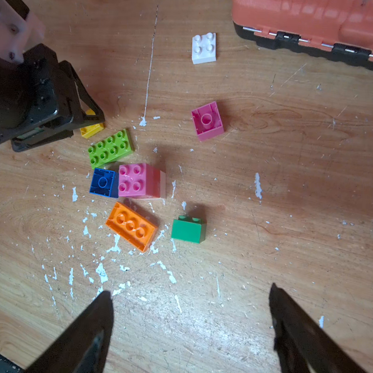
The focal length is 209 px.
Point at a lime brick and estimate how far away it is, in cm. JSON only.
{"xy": [110, 148], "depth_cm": 29.0}
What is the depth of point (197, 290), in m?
0.24
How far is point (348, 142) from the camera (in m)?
0.23
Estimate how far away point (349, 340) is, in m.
0.20
